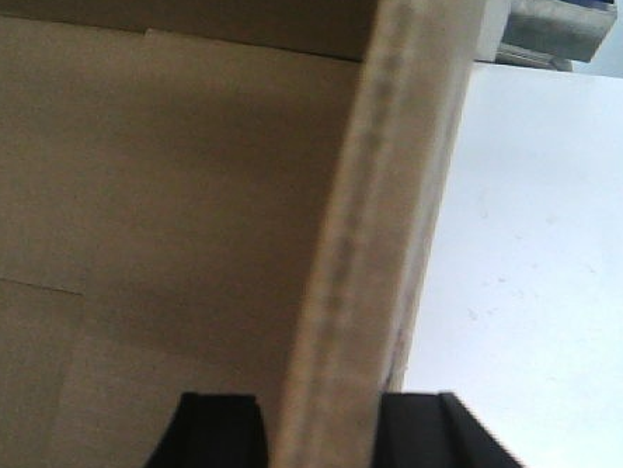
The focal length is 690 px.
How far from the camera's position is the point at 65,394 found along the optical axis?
12.85 inches

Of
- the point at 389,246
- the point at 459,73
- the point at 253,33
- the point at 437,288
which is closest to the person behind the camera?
the point at 389,246

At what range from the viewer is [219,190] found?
1.105 ft

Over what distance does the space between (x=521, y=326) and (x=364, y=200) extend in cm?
53.2

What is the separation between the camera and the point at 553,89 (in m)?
0.779

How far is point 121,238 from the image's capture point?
1.106 feet

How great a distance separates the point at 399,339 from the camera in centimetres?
8.6

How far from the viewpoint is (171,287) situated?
330mm

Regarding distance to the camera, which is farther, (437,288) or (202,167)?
(437,288)

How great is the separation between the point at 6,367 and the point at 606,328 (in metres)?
0.459

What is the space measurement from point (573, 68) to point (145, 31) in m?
0.637

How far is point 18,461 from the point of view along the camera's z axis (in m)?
0.322

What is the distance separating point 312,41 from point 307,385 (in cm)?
26.0

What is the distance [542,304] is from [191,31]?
0.390 meters

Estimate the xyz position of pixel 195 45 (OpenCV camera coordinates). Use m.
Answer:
(-0.057, -0.092, 0.343)

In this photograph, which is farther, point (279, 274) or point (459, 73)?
point (279, 274)

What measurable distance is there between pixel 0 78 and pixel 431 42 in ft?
1.084

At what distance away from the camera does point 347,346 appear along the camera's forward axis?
0.255 ft

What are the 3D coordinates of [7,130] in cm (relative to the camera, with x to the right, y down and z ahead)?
(-15.2, -5.2, 35.1)

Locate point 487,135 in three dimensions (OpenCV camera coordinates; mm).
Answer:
(183, -102, 727)

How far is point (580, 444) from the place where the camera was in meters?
0.508

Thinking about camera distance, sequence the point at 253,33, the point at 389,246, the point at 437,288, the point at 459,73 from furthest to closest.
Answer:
the point at 437,288 → the point at 253,33 → the point at 459,73 → the point at 389,246
